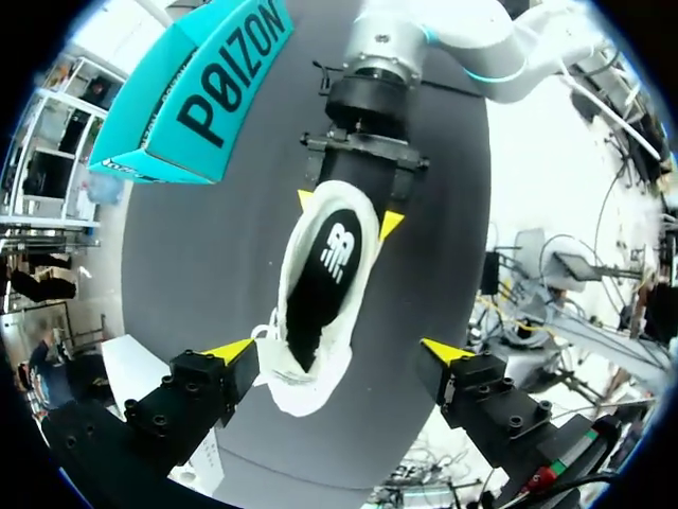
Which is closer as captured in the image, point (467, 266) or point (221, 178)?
point (467, 266)

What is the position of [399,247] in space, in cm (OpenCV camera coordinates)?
(7.6, -1.6, 27.6)

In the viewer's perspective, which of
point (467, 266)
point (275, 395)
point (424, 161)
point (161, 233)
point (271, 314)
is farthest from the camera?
point (161, 233)

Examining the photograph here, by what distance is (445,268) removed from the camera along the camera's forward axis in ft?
0.89

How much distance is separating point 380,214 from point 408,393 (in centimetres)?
26.1

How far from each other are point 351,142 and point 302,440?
1.519ft

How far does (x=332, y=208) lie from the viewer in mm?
235

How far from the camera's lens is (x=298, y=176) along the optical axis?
28.7 centimetres

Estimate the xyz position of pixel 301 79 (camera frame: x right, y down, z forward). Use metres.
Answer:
(-0.065, -0.307, 0.283)

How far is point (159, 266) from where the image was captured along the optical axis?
1.057ft

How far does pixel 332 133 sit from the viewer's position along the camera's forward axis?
9.19 inches

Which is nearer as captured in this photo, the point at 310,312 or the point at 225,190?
the point at 310,312

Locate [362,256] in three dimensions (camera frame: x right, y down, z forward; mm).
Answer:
(22, -4, 218)

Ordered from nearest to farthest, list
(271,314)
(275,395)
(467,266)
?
1. (275,395)
2. (467,266)
3. (271,314)

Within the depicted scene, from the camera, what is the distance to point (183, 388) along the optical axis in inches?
2.03

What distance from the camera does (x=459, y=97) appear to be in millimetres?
257

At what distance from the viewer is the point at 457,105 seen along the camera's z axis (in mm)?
259

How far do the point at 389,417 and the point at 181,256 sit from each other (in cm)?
43.2

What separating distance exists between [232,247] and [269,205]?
8.3 centimetres

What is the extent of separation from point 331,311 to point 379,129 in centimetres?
20.1

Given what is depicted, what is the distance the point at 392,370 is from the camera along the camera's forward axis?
11.07 inches

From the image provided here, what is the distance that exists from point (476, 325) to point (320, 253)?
933mm
